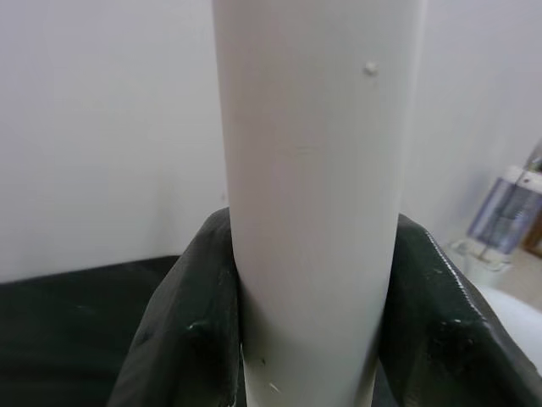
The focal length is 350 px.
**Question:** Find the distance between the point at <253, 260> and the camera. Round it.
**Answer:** 6cm

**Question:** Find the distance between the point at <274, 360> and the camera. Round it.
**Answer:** 7cm

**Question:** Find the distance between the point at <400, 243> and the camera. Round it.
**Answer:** 7cm

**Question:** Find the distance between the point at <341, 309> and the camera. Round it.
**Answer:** 6cm

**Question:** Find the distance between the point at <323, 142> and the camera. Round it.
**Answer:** 5cm

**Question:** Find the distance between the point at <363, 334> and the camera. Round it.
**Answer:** 7cm

